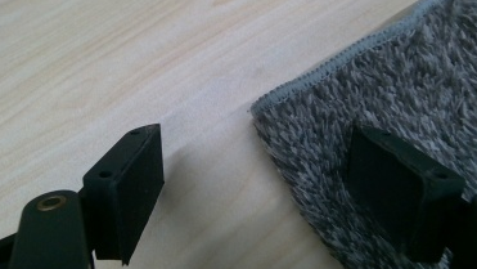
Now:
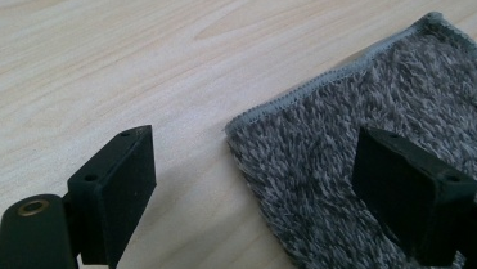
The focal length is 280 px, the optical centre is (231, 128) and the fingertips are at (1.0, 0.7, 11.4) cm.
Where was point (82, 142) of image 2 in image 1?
[106, 121]
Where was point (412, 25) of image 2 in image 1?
out of view
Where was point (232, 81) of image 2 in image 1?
[255, 47]
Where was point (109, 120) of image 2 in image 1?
[131, 97]
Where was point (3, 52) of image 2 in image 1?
[27, 38]
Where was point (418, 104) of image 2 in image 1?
out of view
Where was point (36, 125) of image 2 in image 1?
[63, 107]
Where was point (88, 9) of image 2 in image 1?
out of view
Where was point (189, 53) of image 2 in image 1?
[208, 20]
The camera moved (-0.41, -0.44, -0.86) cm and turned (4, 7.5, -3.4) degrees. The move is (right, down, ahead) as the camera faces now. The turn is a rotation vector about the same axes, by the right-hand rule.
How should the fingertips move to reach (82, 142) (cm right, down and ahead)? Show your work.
In image 1: (106, 121)
Lens distortion: small
With the camera's turn undone = (106, 121) rotated by (-4, -7.5, 3.4) degrees = (59, 132)
Shift in x = 59 − 82 = -23 px
Pixels from centre = 59 − 231 = -172 px
Depth = (focal length × move right − pixels from centre × move ahead) / shift = (280 × (-0.41) − (-172) × (-0.86)) / (-23) = (-114.8 − 147.92) / (-23) = -262.72 / (-23) = 11.4 cm
Right of the camera = (x − centre x) × depth / focal length = (82 − 231) × 11.4 / 280 = -6.1 cm
Down from the camera = (y − centre y) × depth / focal length = (142 − 128) × 11.4 / 280 = 0.6 cm
Offset = (right, down, depth) − fingertips = (-6.1, 0.6, 11.4) − (1.0, 0.7, 11.4) = (-7.1, -0.1, 0.0) cm
Between the fingers? no
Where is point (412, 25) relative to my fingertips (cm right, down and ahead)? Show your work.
In image 1: out of view, so can't triangulate
Estimated depth ≈ 15.8 cm
Right of the camera = (x − centre x) × depth / focal length = (412 − 231) × 15.8 / 280 = 10.2 cm
Down from the camera = (y − centre y) × depth / focal length = (25 − 128) × 15.8 / 280 = -5.8 cm
Offset = (right, down, depth) − fingertips = (10.2, -5.8, 15.8) − (1.0, 0.7, 11.4) = (9.2, -6.5, 4.4) cm
Between the fingers? no
